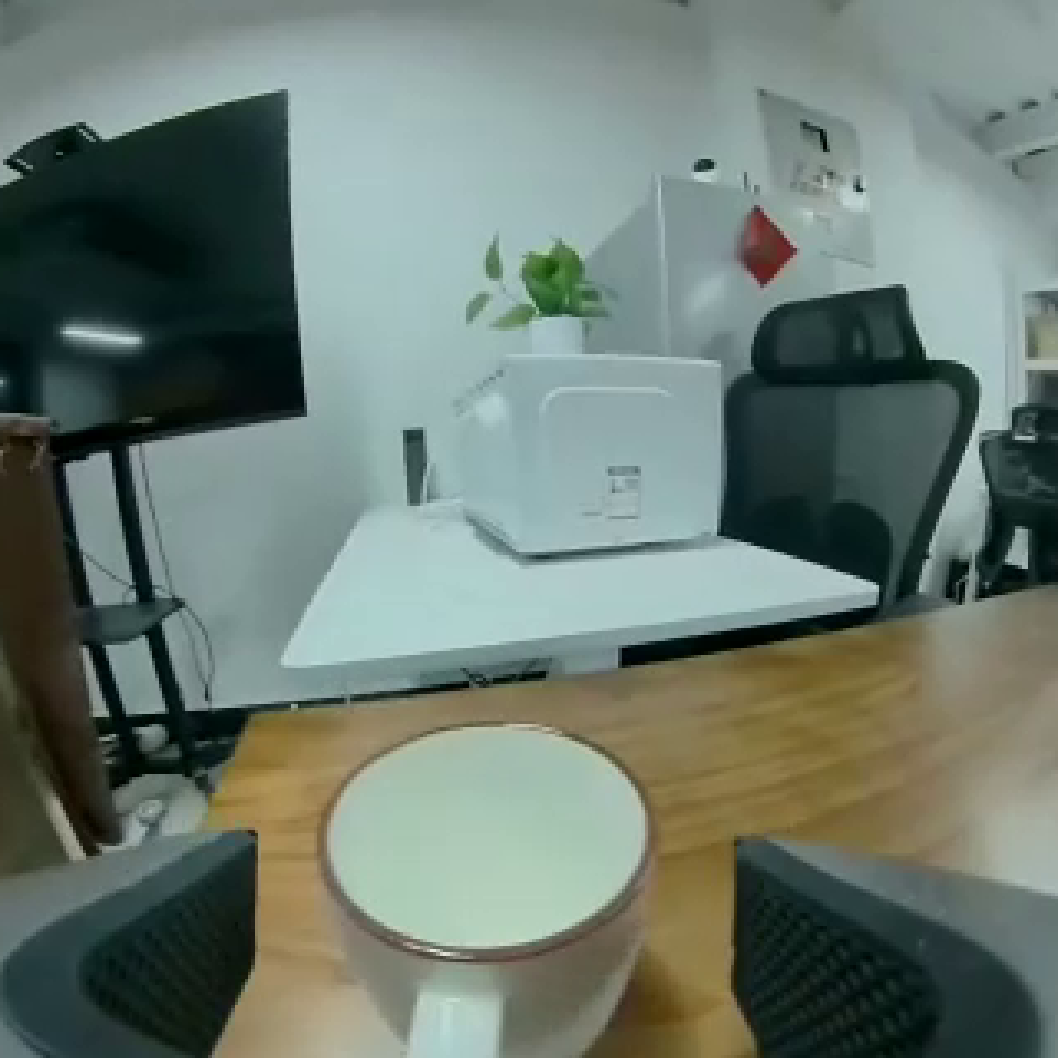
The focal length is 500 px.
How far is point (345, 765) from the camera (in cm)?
27.8
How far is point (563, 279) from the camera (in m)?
0.668
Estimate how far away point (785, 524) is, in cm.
89.6
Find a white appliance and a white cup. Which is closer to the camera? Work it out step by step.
White appliance: pixel (576, 451), depth: about 58.5 cm
White cup: pixel (487, 857), depth: about 9.3 cm
Depths: 9.3 < 58.5
Answer: white cup
